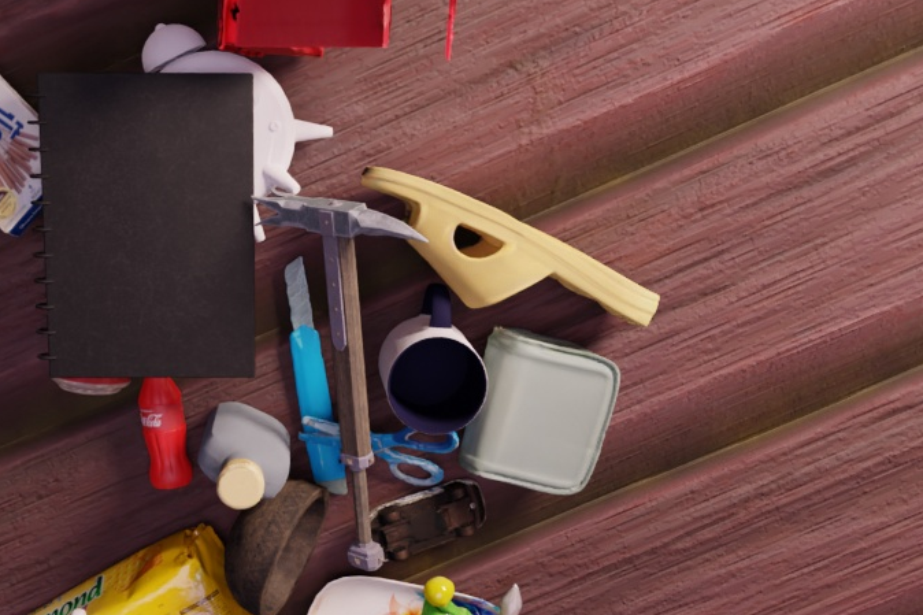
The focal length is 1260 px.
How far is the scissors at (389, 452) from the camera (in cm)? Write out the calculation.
Opposite edges: (299, 433), (455, 451)
Actual size across the line of sight ≈ 13.0 cm
Size in pixels = √((455 − 299)² + (451 − 433)²) = 157 px
Distance = focal length × actual size ÷ size in pixels = 1260 × 13.0 ÷ 157 = 104.3 cm
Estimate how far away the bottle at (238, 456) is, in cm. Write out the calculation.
Opposite edges: (242, 402), (242, 510)
Actual size across the line of sight ≈ 8.6 cm
Size in pixels = 510 − 402 = 108 px
Distance = focal length × actual size ÷ size in pixels = 1260 × 8.6 ÷ 108 = 100.3 cm
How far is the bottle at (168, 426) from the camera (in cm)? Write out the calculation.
Opposite edges: (156, 377), (173, 489)
Actual size across the line of sight ≈ 9.5 cm
Size in pixels = √((173 − 156)² + (489 − 377)²) = 113 px
Distance = focal length × actual size ÷ size in pixels = 1260 × 9.5 ÷ 113 = 105.9 cm
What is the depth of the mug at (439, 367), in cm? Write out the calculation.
Opposite edges: (439, 283), (428, 434)
Actual size across the line of sight ≈ 12.2 cm
Size in pixels = √((439 − 428)² + (434 − 283)²) = 151 px
Distance = focal length × actual size ÷ size in pixels = 1260 × 12.2 ÷ 151 = 101.8 cm
